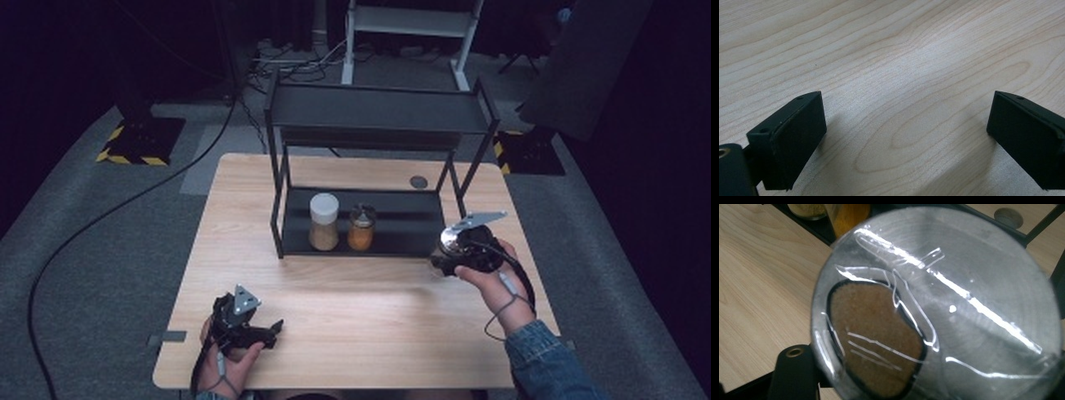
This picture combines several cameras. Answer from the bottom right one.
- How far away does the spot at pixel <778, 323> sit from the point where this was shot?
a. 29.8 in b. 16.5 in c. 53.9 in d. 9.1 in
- d
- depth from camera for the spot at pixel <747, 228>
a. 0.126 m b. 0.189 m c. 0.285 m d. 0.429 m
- c
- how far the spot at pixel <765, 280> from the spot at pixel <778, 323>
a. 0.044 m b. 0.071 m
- b
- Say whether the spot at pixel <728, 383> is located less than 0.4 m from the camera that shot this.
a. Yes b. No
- a
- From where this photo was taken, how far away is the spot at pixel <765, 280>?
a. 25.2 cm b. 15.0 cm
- a
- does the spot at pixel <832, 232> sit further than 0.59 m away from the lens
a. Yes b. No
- b
